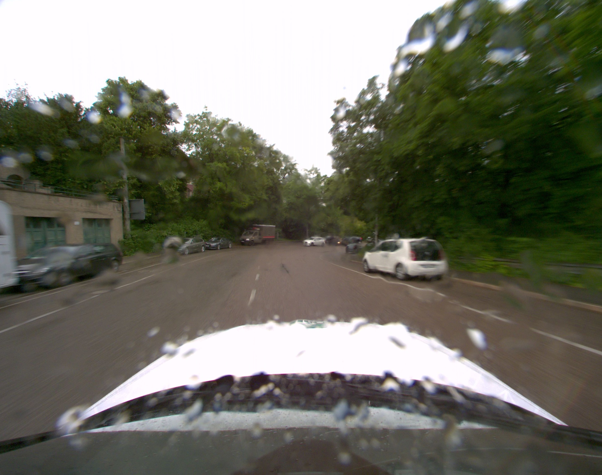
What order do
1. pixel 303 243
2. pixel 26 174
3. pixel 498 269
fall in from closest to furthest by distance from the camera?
pixel 498 269, pixel 26 174, pixel 303 243

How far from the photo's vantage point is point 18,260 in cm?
624

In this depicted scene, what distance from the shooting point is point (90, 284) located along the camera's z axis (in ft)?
27.0

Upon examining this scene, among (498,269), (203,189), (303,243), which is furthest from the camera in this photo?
(303,243)

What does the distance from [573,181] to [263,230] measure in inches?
1195

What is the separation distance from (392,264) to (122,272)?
12310 mm

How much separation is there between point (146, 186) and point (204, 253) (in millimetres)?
10901

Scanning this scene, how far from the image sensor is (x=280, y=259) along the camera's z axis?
16107 millimetres

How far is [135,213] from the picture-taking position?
18.7 m

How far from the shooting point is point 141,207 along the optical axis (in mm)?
18372

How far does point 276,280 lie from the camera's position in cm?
815

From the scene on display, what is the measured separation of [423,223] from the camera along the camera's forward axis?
39.6ft

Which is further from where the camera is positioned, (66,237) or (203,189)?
(203,189)

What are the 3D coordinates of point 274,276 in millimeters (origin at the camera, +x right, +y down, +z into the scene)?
(-1220, 1574, 8995)

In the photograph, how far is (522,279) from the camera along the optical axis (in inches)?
263

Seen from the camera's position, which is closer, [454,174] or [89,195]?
[454,174]

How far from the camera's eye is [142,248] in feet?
63.5

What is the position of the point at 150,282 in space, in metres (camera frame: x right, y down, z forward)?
(-5.53, 1.64, 8.07)

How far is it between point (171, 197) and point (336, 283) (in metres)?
22.6

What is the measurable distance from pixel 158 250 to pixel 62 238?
760 centimetres

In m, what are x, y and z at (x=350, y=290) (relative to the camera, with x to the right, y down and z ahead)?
(1.26, 1.49, 6.31)

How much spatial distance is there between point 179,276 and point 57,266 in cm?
375
